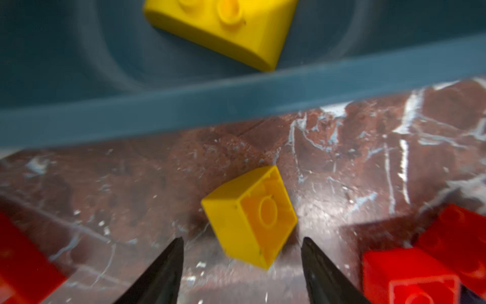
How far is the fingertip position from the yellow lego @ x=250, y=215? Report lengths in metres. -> 0.031
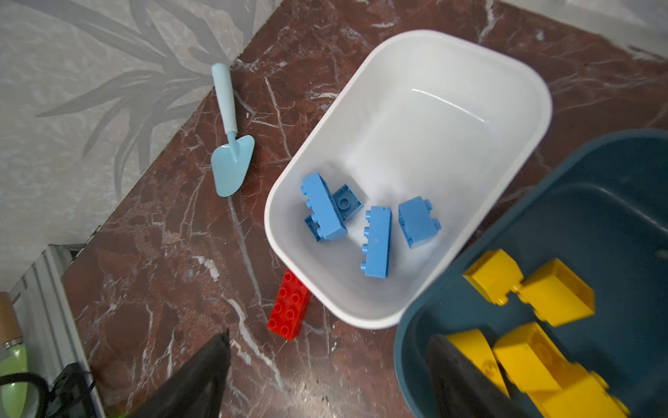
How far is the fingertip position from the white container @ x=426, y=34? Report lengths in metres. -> 0.258
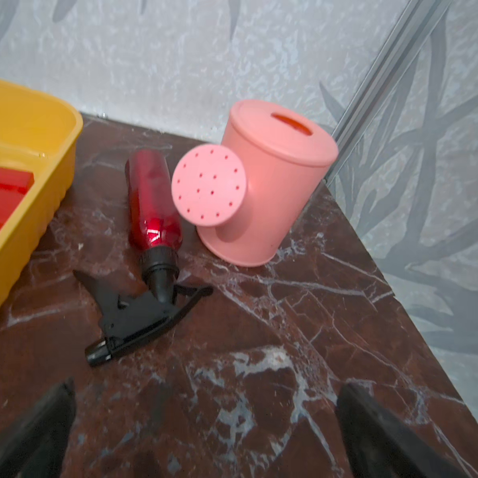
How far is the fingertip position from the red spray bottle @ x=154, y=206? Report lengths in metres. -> 0.164
